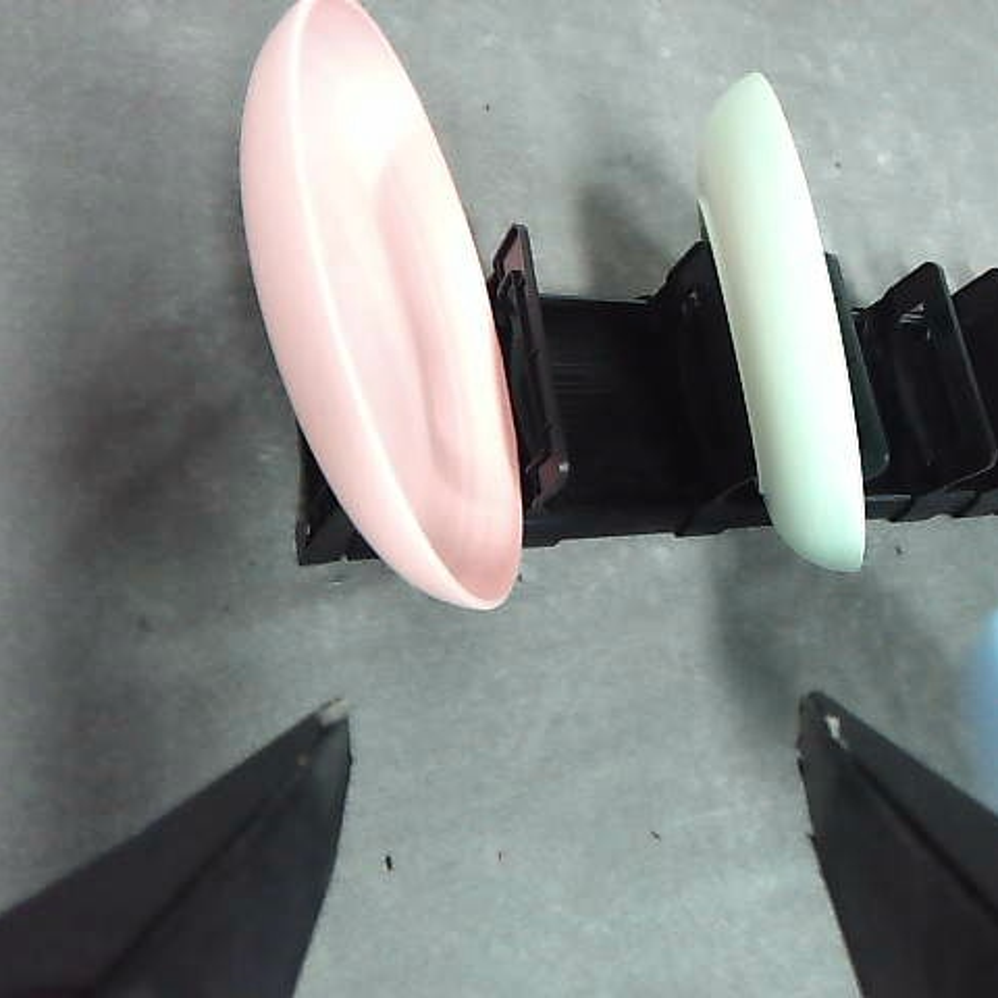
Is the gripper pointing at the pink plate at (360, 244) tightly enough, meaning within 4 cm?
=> Nope.
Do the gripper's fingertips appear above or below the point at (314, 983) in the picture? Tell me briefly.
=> The gripper's fingertips appear above the point at (314, 983) in the picture.
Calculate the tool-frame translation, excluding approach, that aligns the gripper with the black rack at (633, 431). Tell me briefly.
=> You'd move 2.5 cm to the right and 5.2 cm down.
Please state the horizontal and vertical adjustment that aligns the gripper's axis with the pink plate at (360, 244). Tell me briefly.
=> Go 7.6 cm to the left and 3.9 cm up.
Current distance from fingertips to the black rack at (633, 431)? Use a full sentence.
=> The distance separating the black rack at (633, 431) from the fingertips is 32.1 cm.
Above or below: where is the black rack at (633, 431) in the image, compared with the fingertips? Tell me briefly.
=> In the image, the black rack at (633, 431) is above the fingertips.
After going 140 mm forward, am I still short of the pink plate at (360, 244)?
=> Yep.
